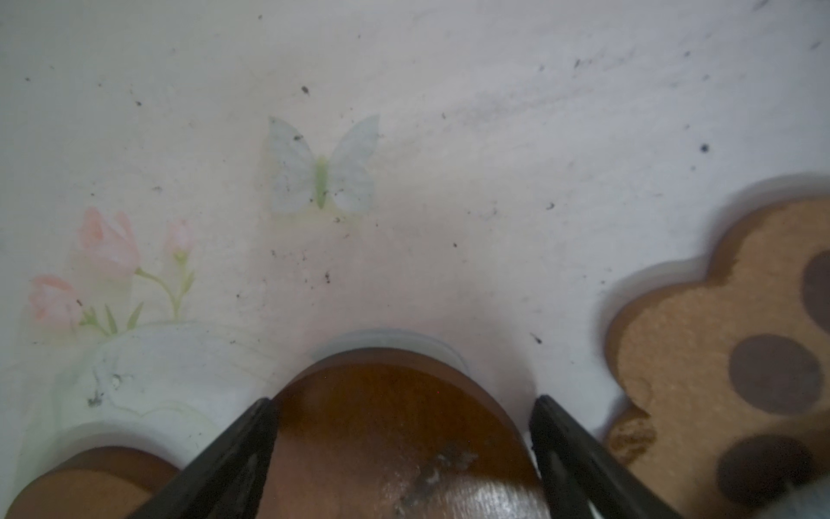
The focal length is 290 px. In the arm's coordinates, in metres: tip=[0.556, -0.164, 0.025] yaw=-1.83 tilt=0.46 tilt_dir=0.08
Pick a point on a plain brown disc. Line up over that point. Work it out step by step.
Plain brown disc: at (399, 442)
Spot straight below the gripper: (402, 418)
Error right in the picture ≈ 0.001 m
Error up in the picture ≈ -0.003 m
Picture right, in the arm's axes = (cos(yaw), sin(yaw)) = (cos(-1.83), sin(-1.83)) = (-0.256, -0.967)
Picture up, in the arm's axes = (-sin(yaw), cos(yaw)) = (0.967, -0.256)
Move = error right × picture right + error up × picture up = 0.001 × (-0.256, -0.967) + (-0.003) × (0.967, -0.256) = (-0.003, 0.000) m
New position = tip + move = (0.556, -0.164) + (-0.003, 0.000) = (0.553, -0.164) m
Distance to move = √((-0.003)² + 0.000²) = 0.003 m
Lined up already (within 0.02 m)? 0.003 < 0.02, so yes
